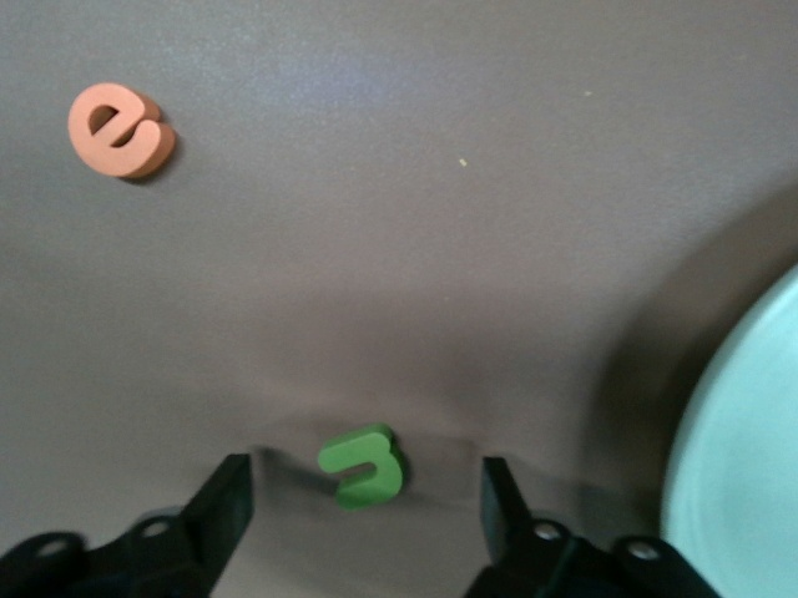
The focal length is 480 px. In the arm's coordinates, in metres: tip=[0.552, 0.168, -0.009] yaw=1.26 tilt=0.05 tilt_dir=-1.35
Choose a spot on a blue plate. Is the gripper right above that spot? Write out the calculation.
Blue plate: at (730, 516)
Where the gripper would land: (370, 476)
Offset right in the image ≈ 0.114 m
Offset up in the image ≈ -0.008 m
Image right, in the arm's axes = (cos(yaw), sin(yaw)) = (cos(1.26), sin(1.26)) = (0.306, 0.952)
Image up, in the arm's axes = (-sin(yaw), cos(yaw)) = (-0.952, 0.306)
Move = offset right × image right + offset up × image up = 0.114 × (0.306, 0.952) + (-0.008) × (-0.952, 0.306) = (0.042, 0.106) m
Target = tip + move = (0.552, 0.168) + (0.042, 0.106) = (0.594, 0.274) m
Distance to move = √(0.042² + 0.106²) = 0.114 m
Lined up (within 0.02 m)? 0.114 ≥ 0.02, so no
